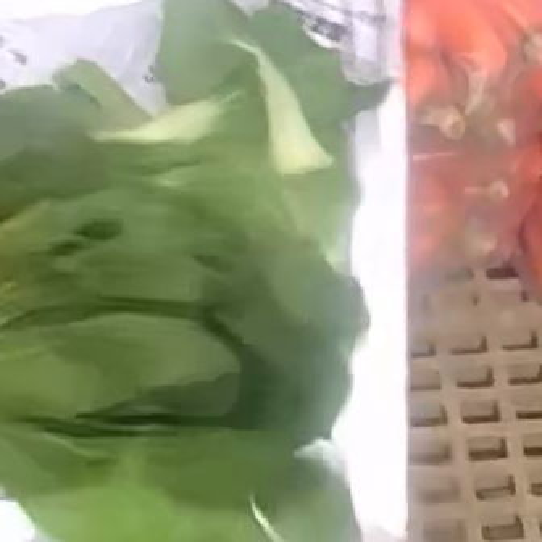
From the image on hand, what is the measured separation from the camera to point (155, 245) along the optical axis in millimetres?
355

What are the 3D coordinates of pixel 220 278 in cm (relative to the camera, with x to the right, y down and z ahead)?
(-1.6, 0.2, 34.4)

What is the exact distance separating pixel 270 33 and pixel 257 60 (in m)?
0.058

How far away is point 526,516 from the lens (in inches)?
34.00

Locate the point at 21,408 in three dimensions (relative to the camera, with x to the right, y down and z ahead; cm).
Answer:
(-7.6, 4.3, 34.4)

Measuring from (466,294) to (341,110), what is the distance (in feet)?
1.181

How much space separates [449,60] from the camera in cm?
77.5

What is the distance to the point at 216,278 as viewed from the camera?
34.4 cm

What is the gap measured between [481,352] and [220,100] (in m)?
0.407

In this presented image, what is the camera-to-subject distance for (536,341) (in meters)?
0.963

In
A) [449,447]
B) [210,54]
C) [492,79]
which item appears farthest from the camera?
[449,447]

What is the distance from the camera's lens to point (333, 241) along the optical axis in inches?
24.85

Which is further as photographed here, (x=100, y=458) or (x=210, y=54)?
(x=210, y=54)

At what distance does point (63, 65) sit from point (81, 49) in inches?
0.57

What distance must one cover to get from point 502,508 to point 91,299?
0.600m

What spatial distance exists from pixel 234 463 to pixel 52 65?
1.269 ft

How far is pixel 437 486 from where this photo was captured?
879mm

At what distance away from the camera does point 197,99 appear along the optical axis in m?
0.659

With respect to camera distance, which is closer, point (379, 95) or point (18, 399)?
point (18, 399)

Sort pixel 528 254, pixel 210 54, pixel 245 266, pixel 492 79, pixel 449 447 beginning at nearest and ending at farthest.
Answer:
pixel 245 266 < pixel 210 54 < pixel 492 79 < pixel 449 447 < pixel 528 254

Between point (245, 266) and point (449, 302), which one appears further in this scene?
point (449, 302)

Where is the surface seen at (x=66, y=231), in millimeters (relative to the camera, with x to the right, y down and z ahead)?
(-65, -13, 361)

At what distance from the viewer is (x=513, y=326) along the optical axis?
3.183ft
